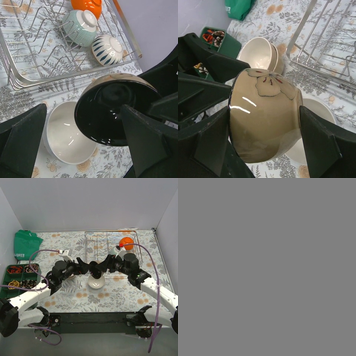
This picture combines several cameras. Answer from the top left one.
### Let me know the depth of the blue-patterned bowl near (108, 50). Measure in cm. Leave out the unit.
42.7

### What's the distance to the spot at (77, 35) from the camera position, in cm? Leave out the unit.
39.3

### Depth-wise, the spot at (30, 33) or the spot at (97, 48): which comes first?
spot at (30, 33)

